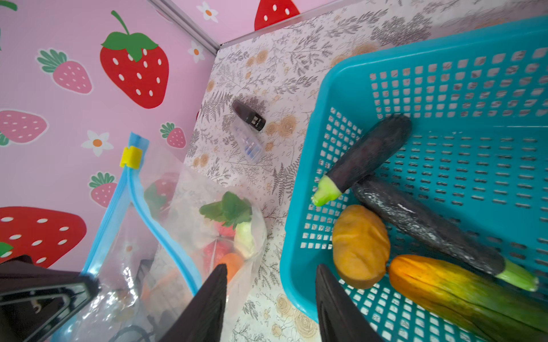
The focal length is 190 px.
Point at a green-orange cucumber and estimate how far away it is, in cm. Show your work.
Pixel: (462, 293)
Edges: (457, 325), (480, 276)
Size in the image = √((480 - 457)² + (325 - 276)²) = 54 px
Physical size ≈ 4.5 cm
Distance = focal length · physical size / size in the image = 190 · 4.5 / 54 = 15.8 cm
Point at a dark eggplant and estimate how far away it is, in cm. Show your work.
Pixel: (368, 154)
Edges: (313, 203), (408, 118)
Size in the image = √((408 - 313)² + (203 - 118)²) = 127 px
Physical size ≈ 15.6 cm
Distance = focal length · physical size / size in the image = 190 · 15.6 / 127 = 23.3 cm
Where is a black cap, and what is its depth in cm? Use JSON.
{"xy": [249, 114], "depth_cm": 40.8}
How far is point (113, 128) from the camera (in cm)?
53.0
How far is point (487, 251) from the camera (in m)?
0.179
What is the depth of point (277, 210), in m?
0.364
